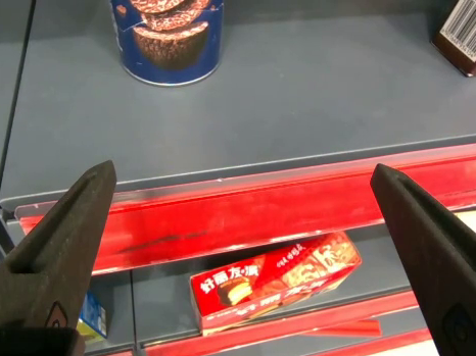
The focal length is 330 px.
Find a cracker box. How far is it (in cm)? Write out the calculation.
Location: (245, 289)
Endpoints: (195, 306), (358, 255)
Apparent span = sqrt((358 - 195)^2 + (306 - 255)^2) = 171 px
Real span: about 22.9 cm
Depth = focal length * real span / apparent span = 330 * 22.9 / 171 = 44.2 cm
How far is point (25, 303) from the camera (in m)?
0.066
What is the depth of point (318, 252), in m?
0.453
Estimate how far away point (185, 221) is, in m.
0.176
